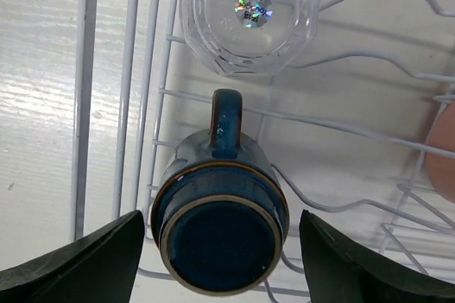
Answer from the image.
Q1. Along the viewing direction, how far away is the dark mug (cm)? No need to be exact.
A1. Approximately 13 cm.

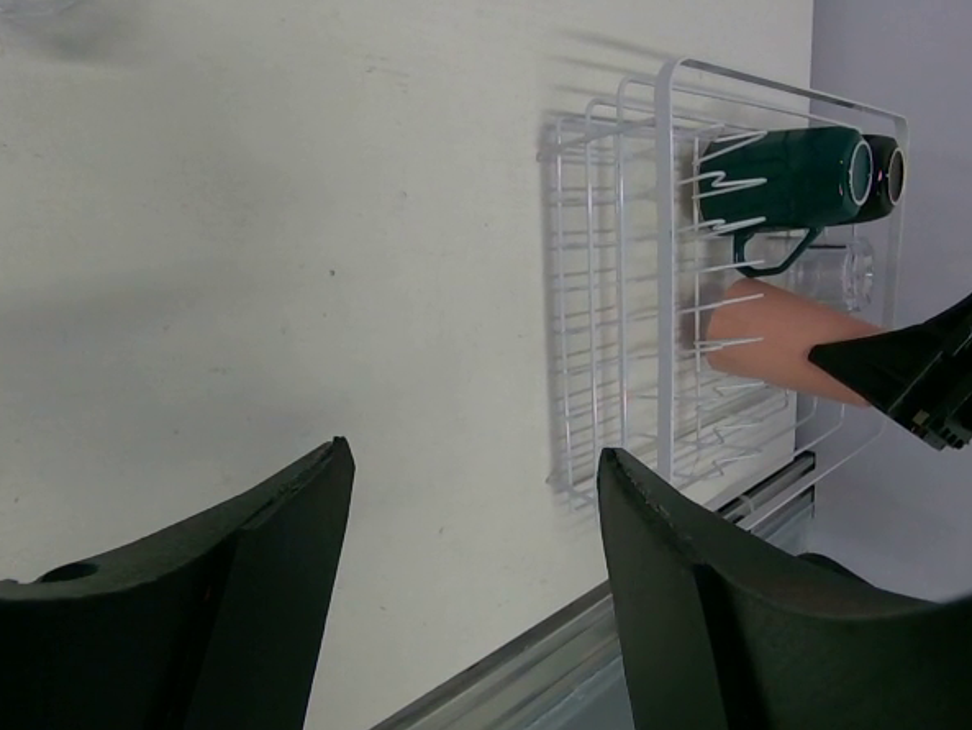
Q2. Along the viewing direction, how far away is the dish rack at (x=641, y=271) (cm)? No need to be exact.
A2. Approximately 53 cm.

